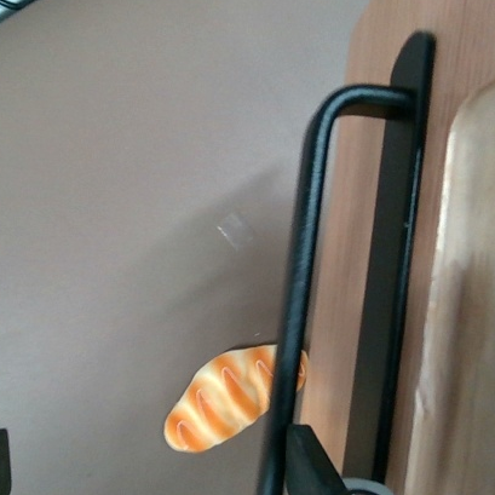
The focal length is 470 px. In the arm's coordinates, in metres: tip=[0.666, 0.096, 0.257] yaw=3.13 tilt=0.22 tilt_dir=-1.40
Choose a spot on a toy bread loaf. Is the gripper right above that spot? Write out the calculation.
Toy bread loaf: at (224, 397)
Where the gripper would land: (176, 333)
Gap right in the image ≈ 0.042 m
Gap up in the image ≈ -0.055 m
Image right, in the arm's axes = (cos(yaw), sin(yaw)) = (cos(3.13), sin(3.13)) = (-1.000, 0.012)
Image up, in the arm's axes = (-sin(yaw), cos(yaw)) = (-0.012, -1.000)
Move = gap right × image right + gap up × image up = 0.042 × (-1.000, 0.012) + (-0.055) × (-0.012, -1.000) = (-0.041, 0.056) m
Target = tip + move = (0.666, 0.096) + (-0.041, 0.056) = (0.625, 0.152) m
Length of the move = √((-0.041)² + 0.056²) = 0.069 m
Lined up (within 0.02 m)? 0.069 ≥ 0.02, so no
